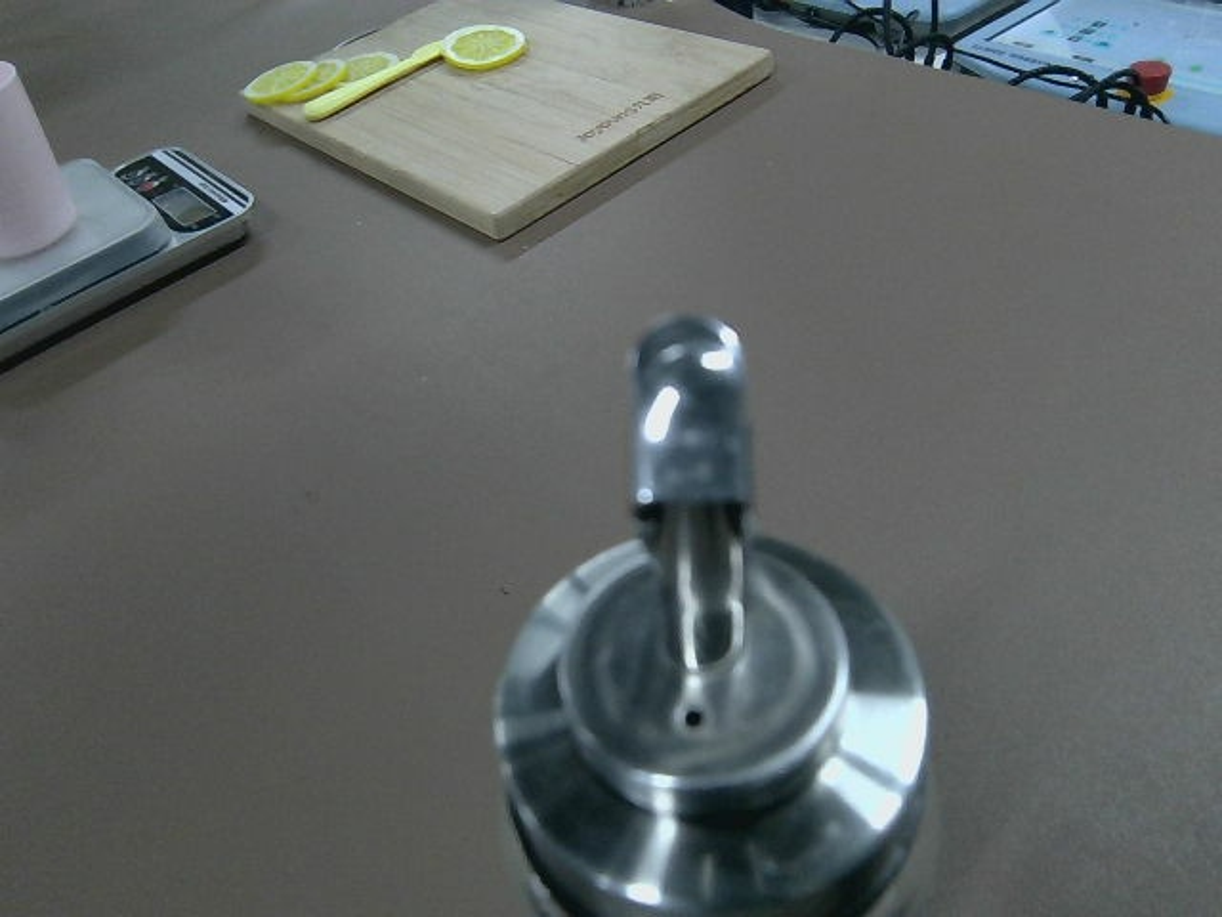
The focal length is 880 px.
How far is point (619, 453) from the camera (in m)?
0.37
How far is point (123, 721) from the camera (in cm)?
31.1
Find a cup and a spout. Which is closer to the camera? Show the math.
Cup: pixel (35, 201), depth: about 47.1 cm
Spout: pixel (694, 434), depth: about 14.8 cm
Comparison: 14.8 < 47.1
Closer to the camera: spout
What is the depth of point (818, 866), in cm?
14.6
